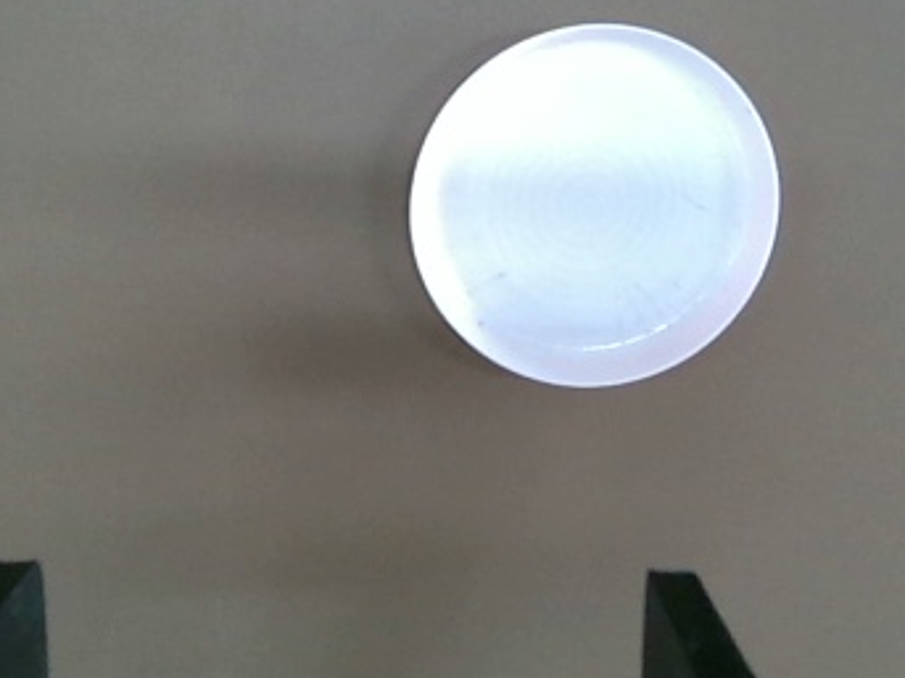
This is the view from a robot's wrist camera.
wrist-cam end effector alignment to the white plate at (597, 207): Right: 104 mm, up: 26 mm.
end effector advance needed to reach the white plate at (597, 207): 360 mm.
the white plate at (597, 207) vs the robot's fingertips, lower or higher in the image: Higher.
